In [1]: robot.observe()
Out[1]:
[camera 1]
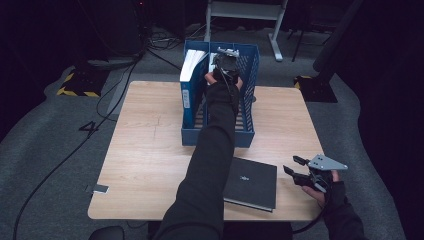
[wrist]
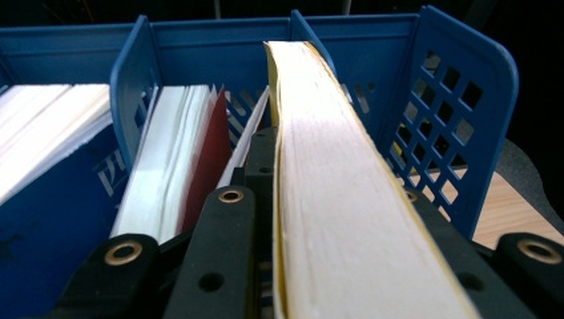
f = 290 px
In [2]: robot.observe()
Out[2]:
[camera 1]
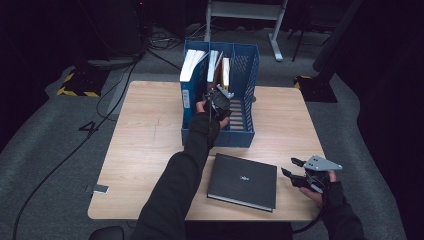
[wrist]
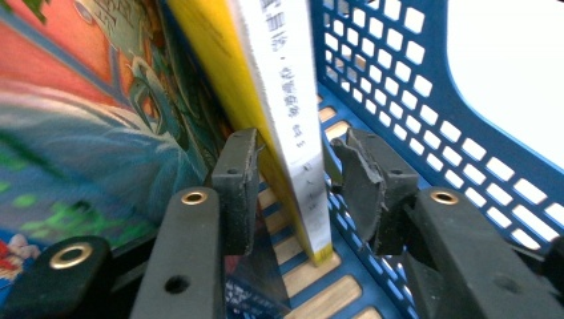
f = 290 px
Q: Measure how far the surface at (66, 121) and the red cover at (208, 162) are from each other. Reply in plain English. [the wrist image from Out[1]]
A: The 3D distance between the surface at (66, 121) and the red cover at (208, 162) comes to 7.0 cm.
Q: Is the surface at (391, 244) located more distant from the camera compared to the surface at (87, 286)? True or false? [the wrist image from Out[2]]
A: True.
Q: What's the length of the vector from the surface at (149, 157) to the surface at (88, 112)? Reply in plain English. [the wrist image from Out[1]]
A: Taking depth into account, the surface at (149, 157) and the surface at (88, 112) are 5.1 cm apart.
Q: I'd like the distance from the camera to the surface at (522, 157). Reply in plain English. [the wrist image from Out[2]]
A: The image puts the surface at (522, 157) at a depth of 14.5 cm.
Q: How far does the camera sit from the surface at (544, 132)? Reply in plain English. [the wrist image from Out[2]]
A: The surface at (544, 132) sits 24.4 cm from the camera.
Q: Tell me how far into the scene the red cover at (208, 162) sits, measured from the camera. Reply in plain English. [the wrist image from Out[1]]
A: Along the camera's viewing axis, the red cover at (208, 162) is 12.6 cm out.
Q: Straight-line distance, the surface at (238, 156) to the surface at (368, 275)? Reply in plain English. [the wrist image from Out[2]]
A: The vector from the surface at (238, 156) to the surface at (368, 275) has a length of 15.6 cm.
